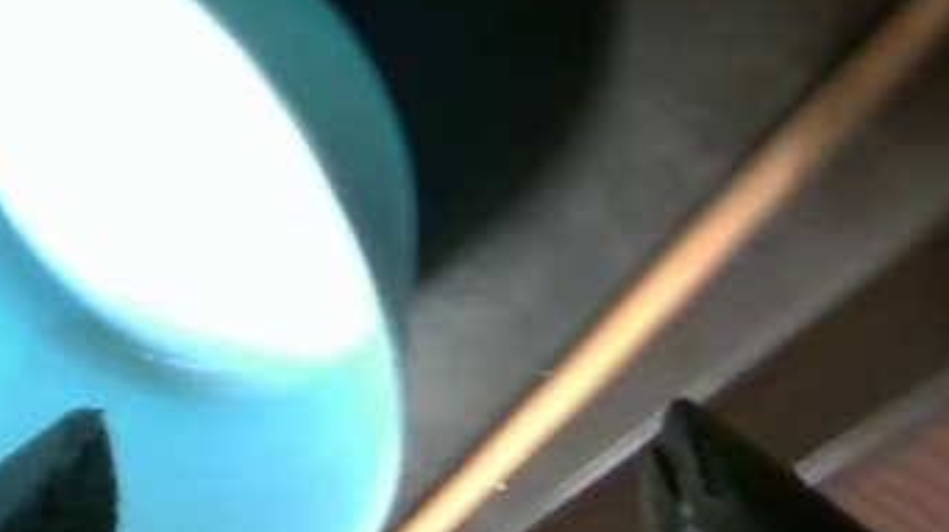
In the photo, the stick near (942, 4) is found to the right of the gripper.
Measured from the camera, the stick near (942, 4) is 11 centimeters away.
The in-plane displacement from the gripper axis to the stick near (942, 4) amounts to 7 centimeters to the right and 4 centimeters up.
